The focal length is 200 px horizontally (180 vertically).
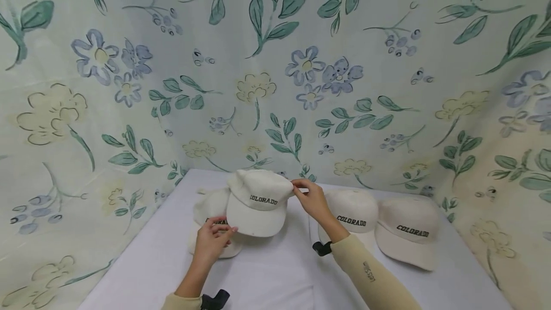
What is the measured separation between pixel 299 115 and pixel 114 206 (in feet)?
1.940

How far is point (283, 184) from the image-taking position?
1.802 feet

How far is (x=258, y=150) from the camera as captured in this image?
0.752 meters

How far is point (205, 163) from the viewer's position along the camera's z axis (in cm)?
83.1

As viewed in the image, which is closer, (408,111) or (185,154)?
(408,111)

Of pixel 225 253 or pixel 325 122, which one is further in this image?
pixel 325 122

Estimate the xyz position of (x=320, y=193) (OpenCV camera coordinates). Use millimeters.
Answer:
(131, 115, 539)

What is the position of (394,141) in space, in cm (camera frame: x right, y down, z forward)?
(41.5, -5.1, 68.0)

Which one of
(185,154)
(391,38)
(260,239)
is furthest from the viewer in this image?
(185,154)

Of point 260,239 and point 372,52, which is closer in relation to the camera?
point 372,52

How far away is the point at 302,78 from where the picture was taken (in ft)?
1.912

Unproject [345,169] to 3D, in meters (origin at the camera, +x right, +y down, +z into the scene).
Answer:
(0.280, 0.062, 0.771)

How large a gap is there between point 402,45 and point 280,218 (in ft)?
1.953

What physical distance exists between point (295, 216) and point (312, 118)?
1.211 feet

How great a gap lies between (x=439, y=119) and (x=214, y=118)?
70.4cm

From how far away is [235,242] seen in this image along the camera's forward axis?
23.43 inches

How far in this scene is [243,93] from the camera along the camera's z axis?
61.4 centimetres

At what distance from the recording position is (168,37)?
0.546 metres

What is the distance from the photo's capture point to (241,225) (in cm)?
54.1

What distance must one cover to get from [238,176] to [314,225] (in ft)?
1.004

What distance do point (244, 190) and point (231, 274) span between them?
0.236 meters

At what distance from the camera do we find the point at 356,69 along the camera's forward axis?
544mm

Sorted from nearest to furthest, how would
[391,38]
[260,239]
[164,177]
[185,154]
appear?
[391,38] → [260,239] → [164,177] → [185,154]
